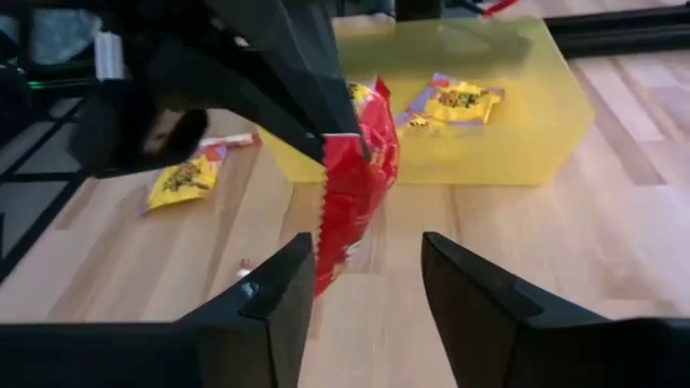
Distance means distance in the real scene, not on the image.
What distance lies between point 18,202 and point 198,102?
7.131 feet

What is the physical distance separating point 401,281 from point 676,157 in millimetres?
257

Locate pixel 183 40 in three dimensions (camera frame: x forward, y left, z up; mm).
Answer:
(127, 58, 55)

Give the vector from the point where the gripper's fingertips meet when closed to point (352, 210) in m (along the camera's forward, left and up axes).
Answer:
(0.010, 0.007, 0.012)

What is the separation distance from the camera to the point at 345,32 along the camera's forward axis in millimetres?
403

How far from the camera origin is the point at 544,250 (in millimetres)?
248

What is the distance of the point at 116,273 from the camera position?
0.929ft

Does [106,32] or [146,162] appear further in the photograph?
[146,162]

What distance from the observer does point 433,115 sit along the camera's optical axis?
0.349m

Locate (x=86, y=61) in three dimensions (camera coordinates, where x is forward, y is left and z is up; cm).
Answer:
(49.4, 36.4, 18.5)

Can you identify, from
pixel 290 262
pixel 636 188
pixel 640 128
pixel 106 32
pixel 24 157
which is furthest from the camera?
pixel 24 157

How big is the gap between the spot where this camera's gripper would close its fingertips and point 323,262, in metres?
0.029

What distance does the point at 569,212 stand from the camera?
0.876ft

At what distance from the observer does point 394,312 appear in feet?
0.762

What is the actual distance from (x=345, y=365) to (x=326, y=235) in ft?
0.417

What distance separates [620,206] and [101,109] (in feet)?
1.106

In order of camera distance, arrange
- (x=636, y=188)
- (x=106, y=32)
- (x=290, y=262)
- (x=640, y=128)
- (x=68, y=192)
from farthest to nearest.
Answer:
1. (x=68, y=192)
2. (x=640, y=128)
3. (x=636, y=188)
4. (x=106, y=32)
5. (x=290, y=262)

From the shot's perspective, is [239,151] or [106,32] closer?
[106,32]

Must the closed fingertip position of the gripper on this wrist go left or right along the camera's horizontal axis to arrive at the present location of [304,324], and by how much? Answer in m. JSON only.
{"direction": "left", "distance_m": 0.020}

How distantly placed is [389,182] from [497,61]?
1.131 ft

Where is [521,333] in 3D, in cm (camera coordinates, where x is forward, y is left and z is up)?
(6.1, -3.1, -2.5)

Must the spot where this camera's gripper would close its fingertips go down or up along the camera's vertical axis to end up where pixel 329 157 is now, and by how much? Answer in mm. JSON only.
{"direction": "up", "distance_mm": 29}

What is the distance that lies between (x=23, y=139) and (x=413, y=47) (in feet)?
8.910

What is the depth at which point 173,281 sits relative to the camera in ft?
0.887

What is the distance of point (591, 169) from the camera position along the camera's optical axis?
29.3 centimetres

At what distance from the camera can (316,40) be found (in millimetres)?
127
